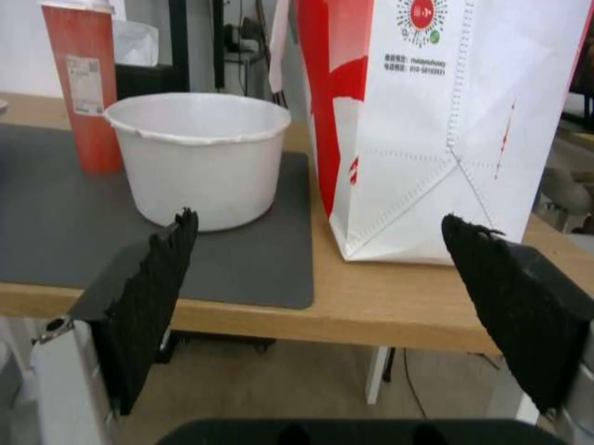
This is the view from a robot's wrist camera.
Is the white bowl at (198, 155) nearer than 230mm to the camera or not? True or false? false
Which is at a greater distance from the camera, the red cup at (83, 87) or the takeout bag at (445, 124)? the red cup
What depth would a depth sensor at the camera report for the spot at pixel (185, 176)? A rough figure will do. about 315mm
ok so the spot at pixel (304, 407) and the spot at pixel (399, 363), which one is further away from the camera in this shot the spot at pixel (399, 363)
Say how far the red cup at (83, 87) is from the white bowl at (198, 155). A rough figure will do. about 241mm
